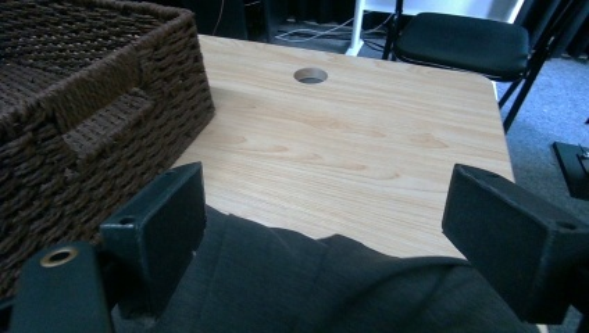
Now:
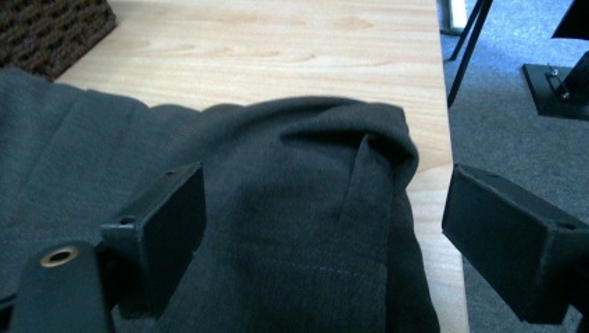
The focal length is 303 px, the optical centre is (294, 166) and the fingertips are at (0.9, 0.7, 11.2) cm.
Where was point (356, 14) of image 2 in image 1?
[430, 131]
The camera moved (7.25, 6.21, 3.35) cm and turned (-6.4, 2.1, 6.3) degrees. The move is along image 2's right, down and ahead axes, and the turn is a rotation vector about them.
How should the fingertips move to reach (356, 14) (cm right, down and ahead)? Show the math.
In image 1: (430, 131)
Lens distortion: small
Corrected for the turn = (430, 131) rotated by (6.4, -2.1, -6.3) degrees = (413, 83)
Parallax in y = 83 - 14 = 69 px
Pixels from centre = 83 - 166 = -83 px
Depth = (focal length * move down - pixels from centre * move ahead) / parallax = (303 * 6.21 - (-83) * 3.35) / 69 = (1881.63 - (-278.05)) / 69 = 2159.68 / 69 = 31.3 cm
Right of the camera = (x - centre x) * depth / focal length = (356 - 294) * 31.3 / 303 = 6.4 cm
Down from the camera = (y - centre y) * depth / focal length = (14 - 166) * 31.3 / 303 = -15.7 cm
From the fingertips = (right, down, depth) - fingertips = (6.4, -15.7, 31.3) - (0.9, 0.7, 11.2) = (5.5, -16.4, 20.1) cm
Between the fingers? no
